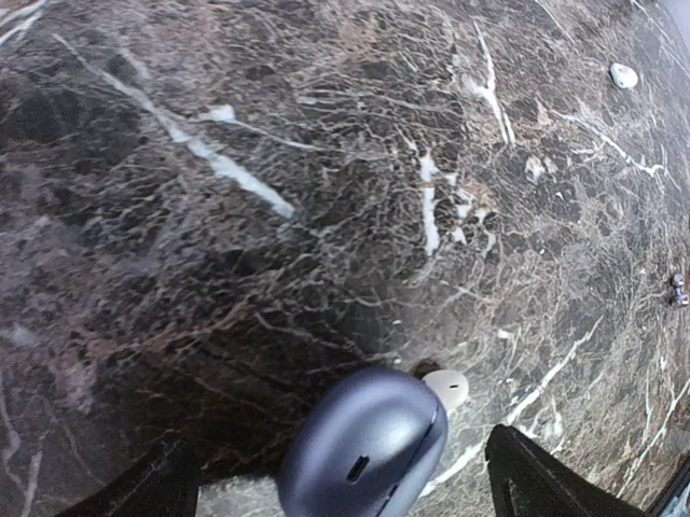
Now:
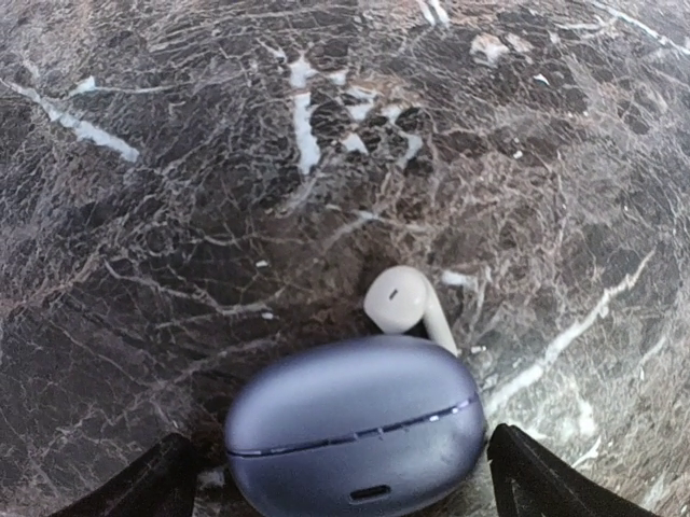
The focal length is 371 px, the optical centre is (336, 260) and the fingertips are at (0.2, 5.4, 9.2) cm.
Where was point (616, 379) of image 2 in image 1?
[575, 399]
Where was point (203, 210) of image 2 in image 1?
[355, 275]
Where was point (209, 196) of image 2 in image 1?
[360, 263]
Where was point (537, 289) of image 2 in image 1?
[542, 341]
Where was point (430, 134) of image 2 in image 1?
[500, 233]
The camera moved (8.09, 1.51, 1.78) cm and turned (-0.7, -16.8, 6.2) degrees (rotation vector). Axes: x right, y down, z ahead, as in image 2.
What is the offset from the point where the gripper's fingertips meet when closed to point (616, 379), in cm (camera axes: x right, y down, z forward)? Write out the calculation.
Same point in image 1: (575, 399)
Lens distortion: too large to triangulate
Depth ~ 10.2 cm
Right of the camera ~ 10.1 cm
Down from the camera ~ 4.3 cm
Offset = (right, down, depth) - fingertips = (10.1, 4.3, 10.2) - (0.2, 5.4, 9.2) = (9.9, -1.1, 1.0) cm
Between the fingers? no
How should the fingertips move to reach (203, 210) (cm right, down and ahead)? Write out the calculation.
Same point in image 1: (355, 275)
Lens distortion: small
With the camera's turn undone = (355, 275) rotated by (0.7, 16.8, -6.2) degrees = (470, 263)
Disparity in x = 470 - 203 = 267 px
Pixels from centre = 470 - 336 = 134 px
Depth = (focal length * move right - pixels from centre * move ahead) / disparity = (371 * 8.09 - 134 * 1.78) / 267 = (3001.39 - 238.52) / 267 = 2762.87 / 267 = 10.3 cm
Right of the camera ~ -3.9 cm
Down from the camera ~ -1.5 cm
Offset = (right, down, depth) - fingertips = (-3.9, -1.5, 10.3) - (0.2, 5.4, 9.2) = (-4.1, -6.9, 1.1) cm
Between the fingers? no
